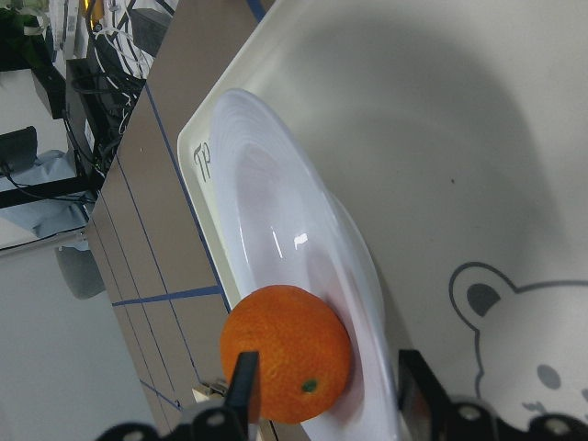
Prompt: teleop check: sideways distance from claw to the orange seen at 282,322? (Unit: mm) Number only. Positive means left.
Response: +18

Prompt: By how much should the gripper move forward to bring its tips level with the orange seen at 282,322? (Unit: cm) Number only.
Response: 3.5

